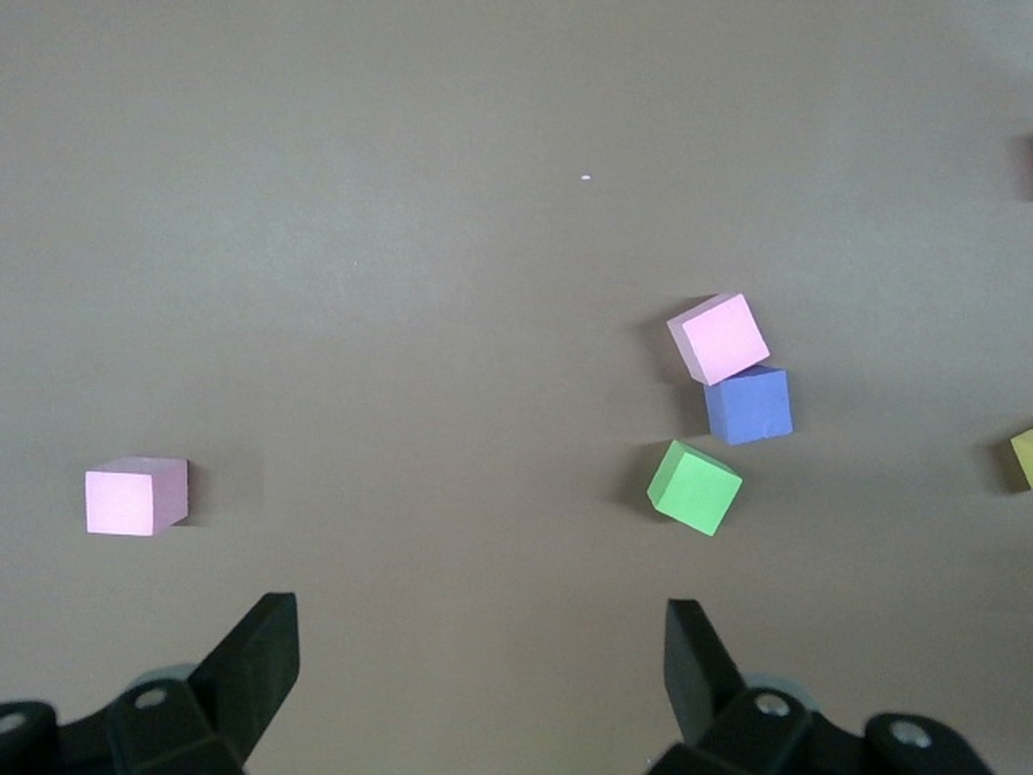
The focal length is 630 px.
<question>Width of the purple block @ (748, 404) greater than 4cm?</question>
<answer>Yep.</answer>
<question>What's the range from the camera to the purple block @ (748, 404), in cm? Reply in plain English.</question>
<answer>In this image, the depth of the purple block @ (748, 404) is roughly 56.1cm.</answer>
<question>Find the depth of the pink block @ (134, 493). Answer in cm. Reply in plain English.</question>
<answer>Seen from the camera, the pink block @ (134, 493) lies at a depth of 57.6cm.</answer>
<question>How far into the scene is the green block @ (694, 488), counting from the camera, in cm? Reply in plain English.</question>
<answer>The camera sees the green block @ (694, 488) at a depth of 56.9cm.</answer>
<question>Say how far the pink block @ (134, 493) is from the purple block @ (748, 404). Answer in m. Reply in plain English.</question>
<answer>The pink block @ (134, 493) and the purple block @ (748, 404) are 0.569m apart.</answer>
